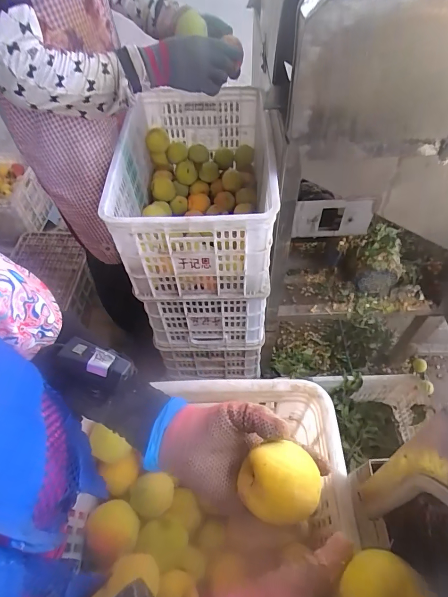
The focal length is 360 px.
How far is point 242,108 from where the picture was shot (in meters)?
1.005

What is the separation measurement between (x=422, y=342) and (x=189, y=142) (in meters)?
1.153

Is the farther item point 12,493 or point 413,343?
point 413,343

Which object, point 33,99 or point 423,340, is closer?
point 33,99

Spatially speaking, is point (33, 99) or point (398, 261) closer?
point (33, 99)

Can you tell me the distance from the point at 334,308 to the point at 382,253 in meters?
0.226

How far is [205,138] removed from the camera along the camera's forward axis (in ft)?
3.443

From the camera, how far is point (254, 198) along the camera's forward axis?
3.269ft

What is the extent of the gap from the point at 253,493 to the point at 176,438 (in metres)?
0.086

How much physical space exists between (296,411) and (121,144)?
708 mm

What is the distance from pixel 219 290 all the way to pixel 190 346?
0.314 metres

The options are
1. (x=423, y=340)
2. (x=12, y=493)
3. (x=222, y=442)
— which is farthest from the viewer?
(x=423, y=340)

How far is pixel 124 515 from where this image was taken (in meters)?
0.496

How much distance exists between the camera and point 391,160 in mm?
746

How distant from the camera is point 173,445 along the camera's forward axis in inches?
13.48

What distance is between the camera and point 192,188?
1060mm

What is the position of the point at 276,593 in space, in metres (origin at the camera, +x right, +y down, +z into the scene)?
(0.037, 0.210, 0.255)

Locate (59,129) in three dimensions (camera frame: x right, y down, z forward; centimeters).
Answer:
(-32.8, -33.8, 71.7)

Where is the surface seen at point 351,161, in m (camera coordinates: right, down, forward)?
(0.263, -0.282, 0.741)

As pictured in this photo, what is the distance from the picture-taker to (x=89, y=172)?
80.2cm

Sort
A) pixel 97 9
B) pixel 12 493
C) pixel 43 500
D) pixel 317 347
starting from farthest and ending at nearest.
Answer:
pixel 317 347, pixel 97 9, pixel 43 500, pixel 12 493

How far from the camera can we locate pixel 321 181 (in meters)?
0.770

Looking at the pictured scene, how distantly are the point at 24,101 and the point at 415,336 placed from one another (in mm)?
1462
